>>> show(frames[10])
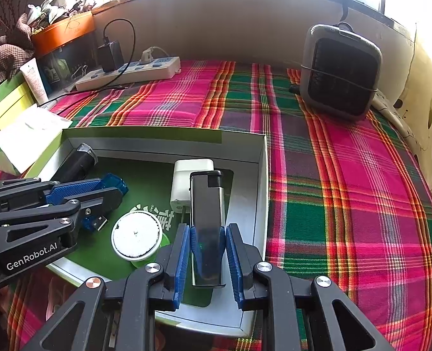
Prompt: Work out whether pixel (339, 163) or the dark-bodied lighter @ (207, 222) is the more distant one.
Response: Pixel (339, 163) is more distant.

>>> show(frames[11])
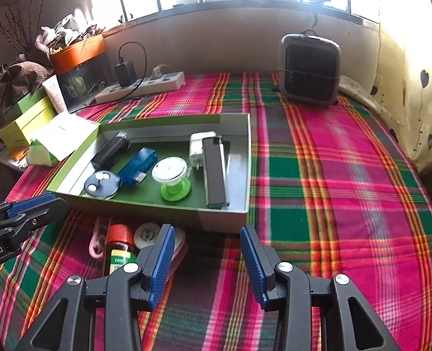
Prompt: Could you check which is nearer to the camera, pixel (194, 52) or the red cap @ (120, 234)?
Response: That's the red cap @ (120, 234).

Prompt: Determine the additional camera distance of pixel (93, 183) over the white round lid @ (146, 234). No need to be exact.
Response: Close to 43mm.

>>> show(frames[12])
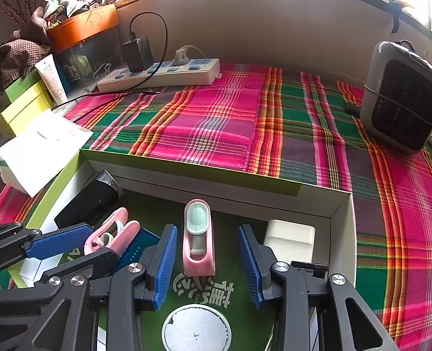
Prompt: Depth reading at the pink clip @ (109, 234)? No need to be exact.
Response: The camera is 127mm from the pink clip @ (109, 234).

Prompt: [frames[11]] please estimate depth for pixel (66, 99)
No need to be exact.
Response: That's 526mm.

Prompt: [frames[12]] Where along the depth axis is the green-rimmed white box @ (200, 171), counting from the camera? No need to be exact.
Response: Roughly 138mm from the viewpoint.

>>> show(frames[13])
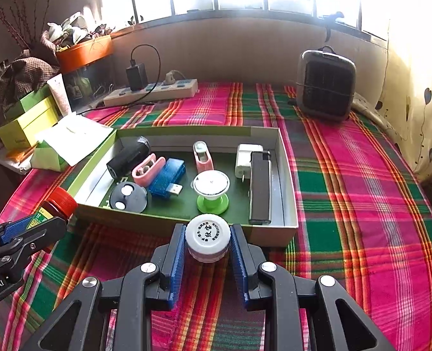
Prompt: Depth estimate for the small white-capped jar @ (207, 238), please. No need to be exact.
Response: 109mm, roughly.

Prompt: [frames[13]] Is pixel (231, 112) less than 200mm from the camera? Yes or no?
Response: No.

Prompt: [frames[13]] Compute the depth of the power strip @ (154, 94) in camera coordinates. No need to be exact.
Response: The depth is 438mm.

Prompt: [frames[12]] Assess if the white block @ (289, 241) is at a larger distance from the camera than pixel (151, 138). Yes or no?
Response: No.

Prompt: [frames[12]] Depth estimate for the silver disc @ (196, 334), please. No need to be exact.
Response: Somewhere near 71mm.

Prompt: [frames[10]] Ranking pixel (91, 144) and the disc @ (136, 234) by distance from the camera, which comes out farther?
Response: The farther one is pixel (91, 144).

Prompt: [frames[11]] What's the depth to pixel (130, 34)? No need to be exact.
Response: Looks like 500mm.

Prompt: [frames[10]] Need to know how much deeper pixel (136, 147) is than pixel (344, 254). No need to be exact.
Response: Around 68mm deeper.

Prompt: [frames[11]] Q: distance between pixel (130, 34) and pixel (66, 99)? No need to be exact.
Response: It comes to 330mm.

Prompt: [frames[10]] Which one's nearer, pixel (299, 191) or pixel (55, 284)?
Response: Pixel (55, 284), it seems.

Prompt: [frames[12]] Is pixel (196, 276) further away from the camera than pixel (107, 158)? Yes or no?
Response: No.

